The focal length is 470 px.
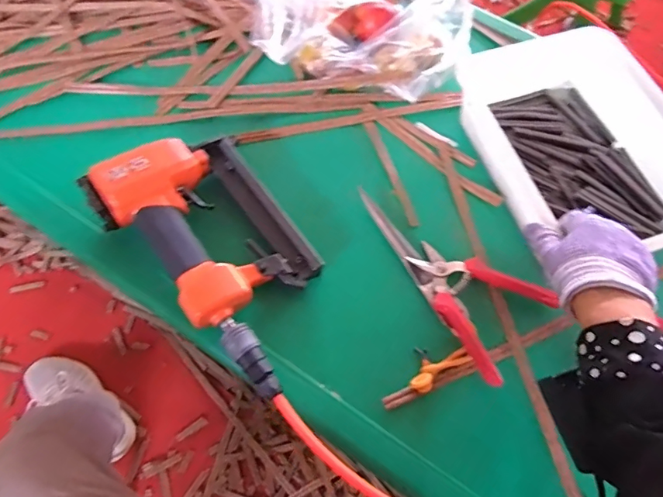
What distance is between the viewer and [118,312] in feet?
3.069

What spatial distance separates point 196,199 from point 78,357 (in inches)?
23.73

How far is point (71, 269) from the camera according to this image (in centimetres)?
95.9

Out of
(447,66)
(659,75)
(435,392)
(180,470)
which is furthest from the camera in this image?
(659,75)

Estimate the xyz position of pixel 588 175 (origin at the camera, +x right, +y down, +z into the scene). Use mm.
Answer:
(296, -84, 530)

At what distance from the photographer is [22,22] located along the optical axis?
603mm

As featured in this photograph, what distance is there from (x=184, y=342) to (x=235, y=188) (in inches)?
20.28

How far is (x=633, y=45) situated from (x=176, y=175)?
4.614 ft

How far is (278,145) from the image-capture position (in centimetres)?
53.8

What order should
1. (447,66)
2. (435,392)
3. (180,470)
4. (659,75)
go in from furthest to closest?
(659,75)
(180,470)
(447,66)
(435,392)

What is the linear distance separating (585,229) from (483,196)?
0.156 m

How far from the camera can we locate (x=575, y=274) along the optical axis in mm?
357

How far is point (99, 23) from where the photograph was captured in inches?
23.70

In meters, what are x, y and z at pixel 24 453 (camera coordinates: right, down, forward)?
(-0.295, 0.198, 0.468)

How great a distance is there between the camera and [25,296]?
0.942m

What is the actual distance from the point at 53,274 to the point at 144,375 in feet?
0.939

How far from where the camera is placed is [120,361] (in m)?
0.893

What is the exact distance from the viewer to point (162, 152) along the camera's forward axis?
0.476 m

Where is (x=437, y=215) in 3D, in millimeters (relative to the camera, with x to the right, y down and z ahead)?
(117, -37, 512)

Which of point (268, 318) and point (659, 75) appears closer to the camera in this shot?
point (268, 318)

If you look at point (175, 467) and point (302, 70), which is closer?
point (302, 70)

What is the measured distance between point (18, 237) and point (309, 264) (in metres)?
0.801

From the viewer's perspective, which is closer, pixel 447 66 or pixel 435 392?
pixel 435 392
